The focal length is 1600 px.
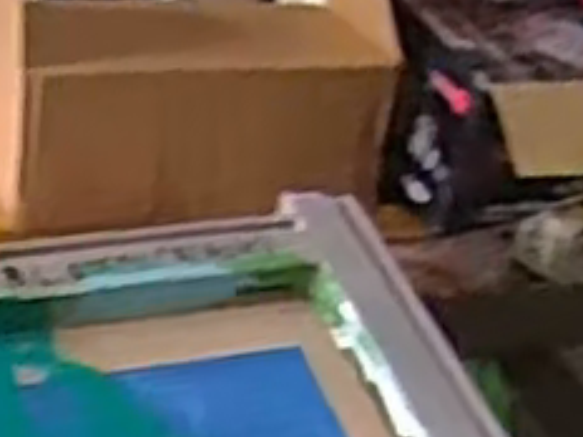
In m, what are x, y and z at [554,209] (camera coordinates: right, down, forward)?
(0.151, -0.005, 0.953)

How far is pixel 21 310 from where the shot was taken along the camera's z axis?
0.775 metres

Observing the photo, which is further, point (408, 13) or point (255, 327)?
point (408, 13)

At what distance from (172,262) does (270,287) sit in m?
0.056

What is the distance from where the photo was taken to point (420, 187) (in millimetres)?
943

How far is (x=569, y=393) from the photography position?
951mm

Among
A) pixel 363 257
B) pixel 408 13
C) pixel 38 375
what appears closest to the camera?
pixel 38 375

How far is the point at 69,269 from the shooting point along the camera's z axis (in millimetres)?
782

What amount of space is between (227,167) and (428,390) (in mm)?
178

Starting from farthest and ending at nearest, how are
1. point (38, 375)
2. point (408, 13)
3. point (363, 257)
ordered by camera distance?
point (408, 13)
point (363, 257)
point (38, 375)

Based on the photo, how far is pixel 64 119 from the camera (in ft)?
2.705

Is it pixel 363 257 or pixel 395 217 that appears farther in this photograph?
pixel 395 217

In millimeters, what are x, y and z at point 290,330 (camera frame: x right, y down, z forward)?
(-1, 57, 817)

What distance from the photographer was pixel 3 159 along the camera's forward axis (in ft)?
2.736

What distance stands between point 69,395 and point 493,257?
32.4cm

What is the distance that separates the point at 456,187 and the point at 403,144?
0.046 metres

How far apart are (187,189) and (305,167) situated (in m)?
0.072

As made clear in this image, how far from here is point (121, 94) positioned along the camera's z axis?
831 millimetres

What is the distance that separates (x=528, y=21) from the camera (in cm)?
100.5

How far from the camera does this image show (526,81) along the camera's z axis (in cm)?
88.5

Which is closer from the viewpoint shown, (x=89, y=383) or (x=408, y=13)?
(x=89, y=383)

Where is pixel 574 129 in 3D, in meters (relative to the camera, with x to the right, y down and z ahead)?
(0.151, -0.047, 0.883)
